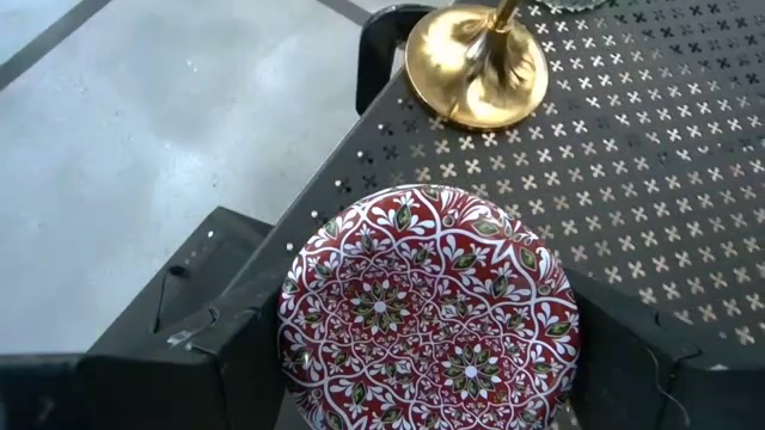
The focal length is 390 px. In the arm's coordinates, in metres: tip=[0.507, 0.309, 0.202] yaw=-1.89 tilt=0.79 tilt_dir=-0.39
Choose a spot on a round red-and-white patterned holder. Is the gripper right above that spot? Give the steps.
Round red-and-white patterned holder: at (430, 312)
Spot straight below the gripper: (420, 286)
Error right in the picture ~ -0.003 m
Error up in the picture ~ -0.014 m
Picture right, in the arm's axes = (cos(yaw), sin(yaw)) = (cos(-1.89), sin(-1.89)) = (-0.314, -0.949)
Picture up, in the arm's axes = (-sin(yaw), cos(yaw)) = (0.949, -0.314)
Move = error right * picture right + error up * picture up = -0.003 * (-0.314, -0.949) + (-0.014) * (0.949, -0.314) = (-0.012, 0.007) m
New position = tip + move = (0.507, 0.309) + (-0.012, 0.007) = (0.495, 0.316) m
Length of the move = sqrt((-0.012)**2 + 0.007**2) = 0.014 m
Lined up (within 0.02 m)? 0.014 < 0.02, so yes
